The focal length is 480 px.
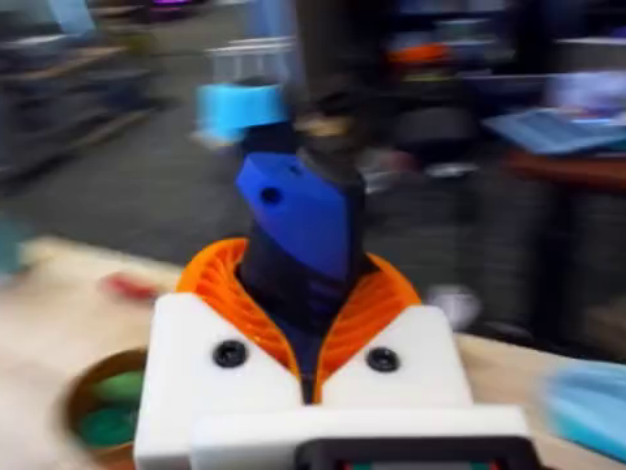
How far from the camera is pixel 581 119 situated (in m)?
1.44

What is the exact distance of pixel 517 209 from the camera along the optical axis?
2.60 m

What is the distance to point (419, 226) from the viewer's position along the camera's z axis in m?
2.54

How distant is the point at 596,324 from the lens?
1704mm

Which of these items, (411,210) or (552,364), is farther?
(411,210)

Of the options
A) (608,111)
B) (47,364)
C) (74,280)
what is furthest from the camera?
(608,111)

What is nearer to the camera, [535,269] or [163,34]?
[535,269]

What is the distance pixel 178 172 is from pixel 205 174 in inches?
9.41

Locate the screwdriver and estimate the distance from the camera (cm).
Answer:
(303,222), 15.5 cm

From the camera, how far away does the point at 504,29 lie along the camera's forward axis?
274.0cm

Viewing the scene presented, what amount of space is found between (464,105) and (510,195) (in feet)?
2.03

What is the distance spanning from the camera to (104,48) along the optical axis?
4600 mm

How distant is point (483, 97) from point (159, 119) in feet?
10.49

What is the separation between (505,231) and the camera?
2.42 metres

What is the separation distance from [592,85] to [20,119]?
412.2 cm

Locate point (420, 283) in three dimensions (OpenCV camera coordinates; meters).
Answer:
(0.478, 0.217, 2.138)

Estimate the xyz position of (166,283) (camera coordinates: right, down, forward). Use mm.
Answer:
(-256, 85, 827)

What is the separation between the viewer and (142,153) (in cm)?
401.5
